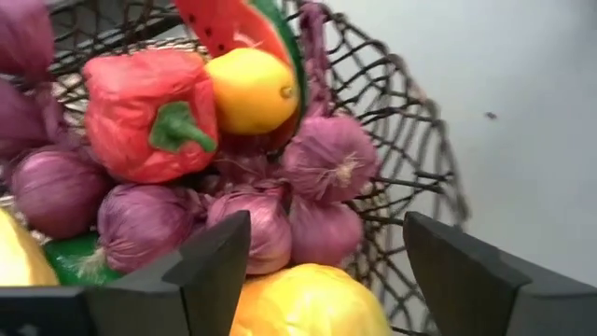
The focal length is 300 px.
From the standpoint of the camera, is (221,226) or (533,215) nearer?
(221,226)

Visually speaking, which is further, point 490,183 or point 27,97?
point 490,183

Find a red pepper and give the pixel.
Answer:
[150, 112]

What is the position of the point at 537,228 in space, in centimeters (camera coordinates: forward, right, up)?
(26.0, 20.6, -5.0)

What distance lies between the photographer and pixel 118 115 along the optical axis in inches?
5.75

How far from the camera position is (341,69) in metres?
0.34

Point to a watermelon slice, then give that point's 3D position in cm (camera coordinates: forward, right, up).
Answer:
(243, 29), at (20.6, -3.9, 9.7)

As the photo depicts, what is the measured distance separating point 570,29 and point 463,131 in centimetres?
24.3

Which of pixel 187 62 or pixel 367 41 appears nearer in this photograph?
pixel 187 62

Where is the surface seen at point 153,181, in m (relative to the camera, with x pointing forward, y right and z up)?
(0.162, -0.080, -0.006)

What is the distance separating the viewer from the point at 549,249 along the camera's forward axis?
0.826 feet

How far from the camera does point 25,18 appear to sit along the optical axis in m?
0.16

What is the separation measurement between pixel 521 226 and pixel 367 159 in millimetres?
188

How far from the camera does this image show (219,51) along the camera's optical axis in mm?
218

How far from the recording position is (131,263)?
14.5 centimetres

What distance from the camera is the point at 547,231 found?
0.26 metres

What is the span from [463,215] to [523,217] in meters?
0.06

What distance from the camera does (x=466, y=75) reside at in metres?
0.34

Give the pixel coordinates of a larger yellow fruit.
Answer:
(308, 303)

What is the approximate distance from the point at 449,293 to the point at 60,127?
0.705 feet
